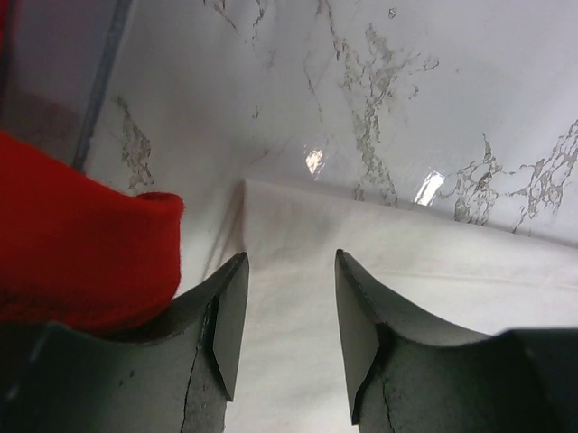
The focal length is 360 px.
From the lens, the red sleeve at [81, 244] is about 73 mm away.
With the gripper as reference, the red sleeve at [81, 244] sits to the left.
